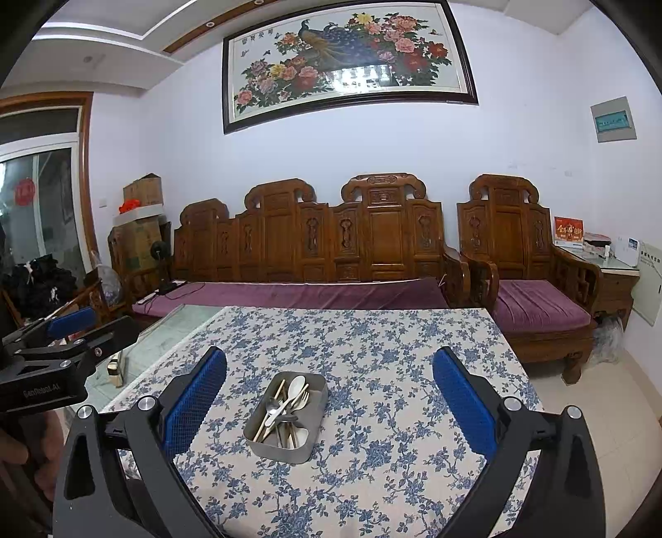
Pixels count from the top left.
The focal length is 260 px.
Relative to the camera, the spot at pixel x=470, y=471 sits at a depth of 29 cm.
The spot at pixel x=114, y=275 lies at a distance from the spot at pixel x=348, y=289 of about 181 cm.
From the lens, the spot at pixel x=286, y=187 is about 162 cm away.
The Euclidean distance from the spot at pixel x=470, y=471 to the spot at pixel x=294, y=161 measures 177 cm.
